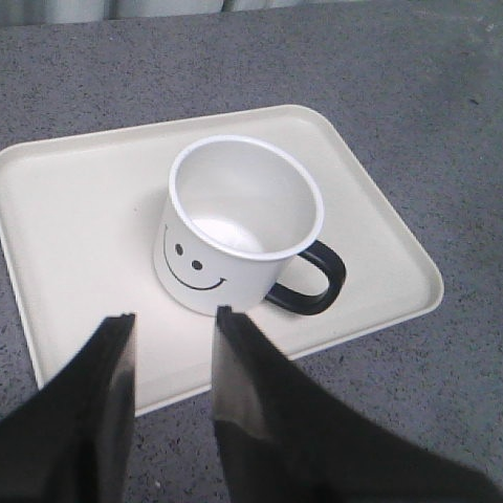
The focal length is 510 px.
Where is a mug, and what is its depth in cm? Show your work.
Position in the image: (243, 210)
Edge pixels: (248, 136), (249, 307)
Size in the image = √((249 - 248)² + (307 - 136)²) = 171 px
True size ≈ 10.8 cm
Depth = focal length · true size / size in the image = 510 · 10.8 / 171 = 32.2 cm
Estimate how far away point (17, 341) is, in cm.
31.5
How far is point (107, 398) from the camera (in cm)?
8.5
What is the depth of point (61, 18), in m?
0.514
